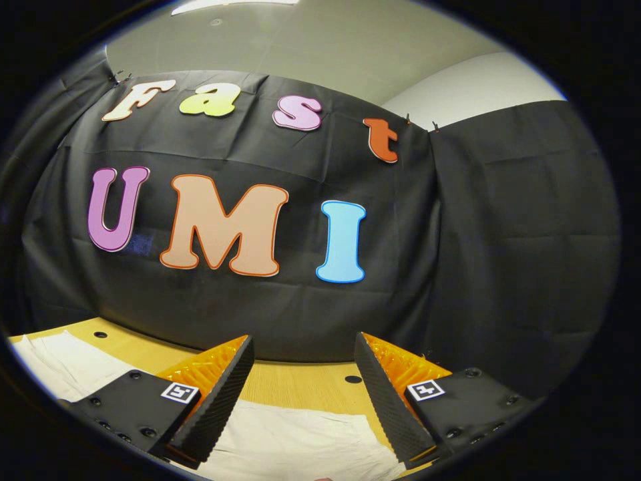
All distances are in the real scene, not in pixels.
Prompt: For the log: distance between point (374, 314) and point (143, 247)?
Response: 31.6 inches

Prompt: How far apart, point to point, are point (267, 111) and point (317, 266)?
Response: 26.0 inches

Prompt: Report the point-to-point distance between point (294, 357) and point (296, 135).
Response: 34.1 inches

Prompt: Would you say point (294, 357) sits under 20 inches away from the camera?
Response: no

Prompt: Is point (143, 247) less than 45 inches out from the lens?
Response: yes

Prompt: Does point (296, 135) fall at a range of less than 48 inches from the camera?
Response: yes

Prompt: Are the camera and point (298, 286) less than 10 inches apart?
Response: no

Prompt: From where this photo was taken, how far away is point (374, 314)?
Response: 28.1 inches

